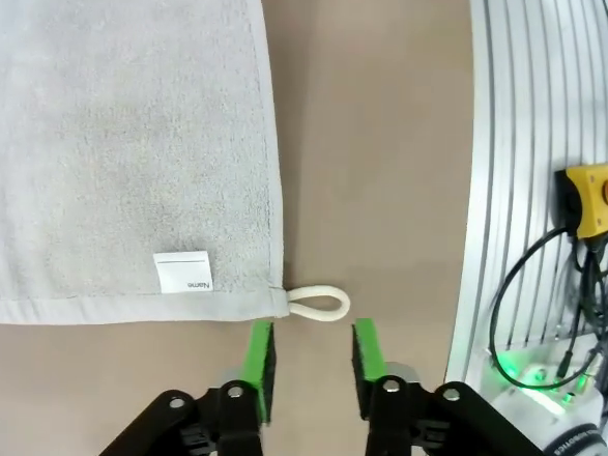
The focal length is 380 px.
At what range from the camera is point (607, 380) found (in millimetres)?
427

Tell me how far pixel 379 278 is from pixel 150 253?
135mm

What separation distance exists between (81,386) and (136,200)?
0.136m

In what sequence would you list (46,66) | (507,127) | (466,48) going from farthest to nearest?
(507,127) → (466,48) → (46,66)

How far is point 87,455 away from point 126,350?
11.3 cm

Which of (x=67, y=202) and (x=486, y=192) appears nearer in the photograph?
(x=67, y=202)

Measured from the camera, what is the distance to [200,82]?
19.2 cm

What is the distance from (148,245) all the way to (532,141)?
0.400 meters

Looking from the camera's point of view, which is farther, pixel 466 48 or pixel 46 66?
pixel 466 48

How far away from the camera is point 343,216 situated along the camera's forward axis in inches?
8.36

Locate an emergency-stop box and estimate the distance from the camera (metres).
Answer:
(600,194), 0.322 metres

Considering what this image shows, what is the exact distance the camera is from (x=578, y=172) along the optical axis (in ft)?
1.104

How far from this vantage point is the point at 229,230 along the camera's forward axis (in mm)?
206

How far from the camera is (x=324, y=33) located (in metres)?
0.196

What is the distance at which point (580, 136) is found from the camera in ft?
1.228

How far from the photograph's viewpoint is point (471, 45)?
0.675 ft

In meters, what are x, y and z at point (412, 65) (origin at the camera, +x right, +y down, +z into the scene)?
(0.064, -0.097, 0.204)

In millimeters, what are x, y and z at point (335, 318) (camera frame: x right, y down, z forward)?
(18, 54, 217)
